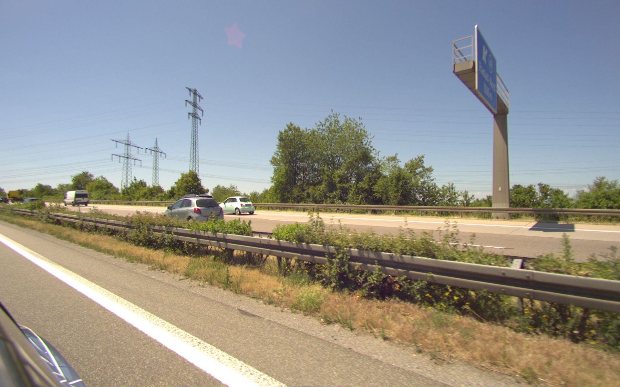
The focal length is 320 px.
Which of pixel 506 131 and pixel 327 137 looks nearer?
pixel 506 131

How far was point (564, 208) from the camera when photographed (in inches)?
687

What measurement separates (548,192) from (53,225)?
3001 centimetres

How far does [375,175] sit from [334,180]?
4.29 metres

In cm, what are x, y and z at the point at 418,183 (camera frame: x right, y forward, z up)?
(949, 2686, 74)

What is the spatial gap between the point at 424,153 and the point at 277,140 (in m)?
15.2

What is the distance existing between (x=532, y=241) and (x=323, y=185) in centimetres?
2333

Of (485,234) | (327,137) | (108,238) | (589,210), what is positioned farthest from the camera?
(327,137)

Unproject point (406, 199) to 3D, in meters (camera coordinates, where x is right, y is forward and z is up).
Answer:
(8.57, 27.33, -0.61)

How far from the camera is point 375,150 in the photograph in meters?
33.5

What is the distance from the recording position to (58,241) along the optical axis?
1125 cm

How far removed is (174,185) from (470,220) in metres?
46.5

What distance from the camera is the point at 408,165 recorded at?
29044mm

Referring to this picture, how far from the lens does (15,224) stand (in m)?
18.3

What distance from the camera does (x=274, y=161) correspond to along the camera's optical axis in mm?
38510

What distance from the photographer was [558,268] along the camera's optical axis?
3.28 m

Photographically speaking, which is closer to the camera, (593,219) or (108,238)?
(108,238)

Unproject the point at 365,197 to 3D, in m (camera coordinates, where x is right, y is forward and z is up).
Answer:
(5.61, 29.94, -0.50)

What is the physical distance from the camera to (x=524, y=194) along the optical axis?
22061mm

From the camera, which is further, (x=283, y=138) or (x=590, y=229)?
(x=283, y=138)

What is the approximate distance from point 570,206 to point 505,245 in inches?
564

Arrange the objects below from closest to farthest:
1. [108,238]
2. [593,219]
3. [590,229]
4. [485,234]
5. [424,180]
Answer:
[108,238], [485,234], [590,229], [593,219], [424,180]

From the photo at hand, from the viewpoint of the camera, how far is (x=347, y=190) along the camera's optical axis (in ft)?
103
